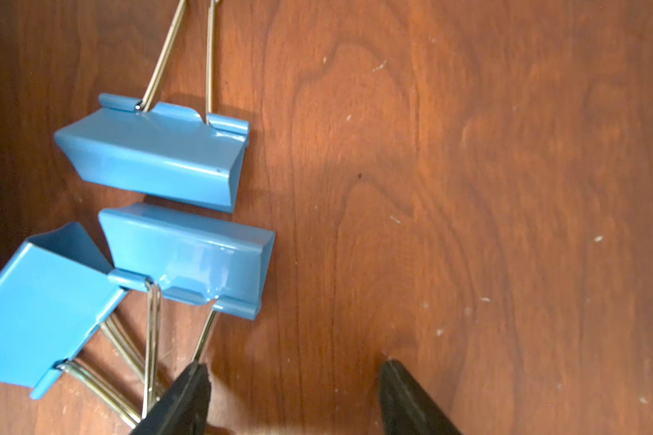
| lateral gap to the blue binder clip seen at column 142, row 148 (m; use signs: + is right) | -0.046 |
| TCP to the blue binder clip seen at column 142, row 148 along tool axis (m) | 0.021 |
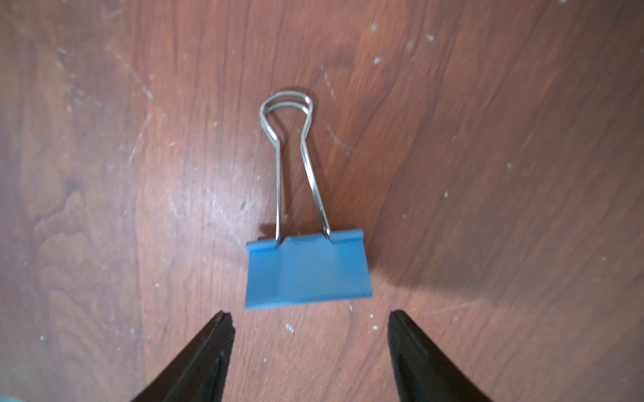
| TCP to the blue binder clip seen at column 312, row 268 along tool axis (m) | 0.008 |
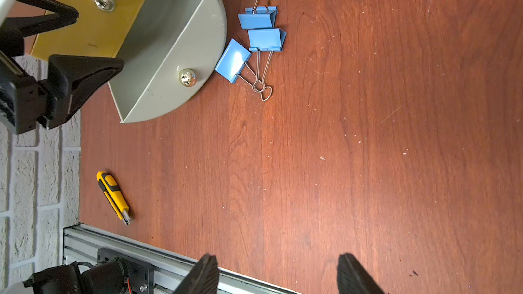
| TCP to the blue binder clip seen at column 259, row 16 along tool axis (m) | 0.270 |
